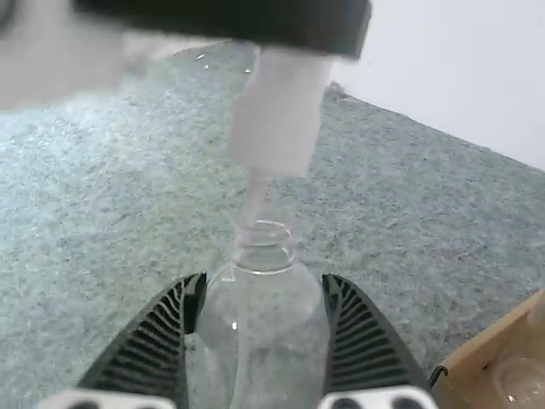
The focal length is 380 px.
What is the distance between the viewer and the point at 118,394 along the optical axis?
73mm

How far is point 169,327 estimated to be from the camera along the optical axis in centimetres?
9.8

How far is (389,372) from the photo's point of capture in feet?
0.273

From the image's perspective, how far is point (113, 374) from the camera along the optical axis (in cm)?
8.0

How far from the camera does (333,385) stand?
0.272 ft

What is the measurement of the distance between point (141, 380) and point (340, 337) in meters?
0.047

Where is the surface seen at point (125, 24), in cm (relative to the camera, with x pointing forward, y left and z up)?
(8.7, 3.5, 4.1)

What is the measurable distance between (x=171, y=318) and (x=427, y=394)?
63mm

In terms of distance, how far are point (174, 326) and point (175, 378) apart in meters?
0.017

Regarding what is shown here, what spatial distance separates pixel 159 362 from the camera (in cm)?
8.6

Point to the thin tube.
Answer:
(255, 196)

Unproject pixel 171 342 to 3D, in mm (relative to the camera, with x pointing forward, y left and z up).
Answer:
(94, 26, -33)

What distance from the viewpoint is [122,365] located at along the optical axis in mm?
83

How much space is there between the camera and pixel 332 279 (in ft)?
0.403
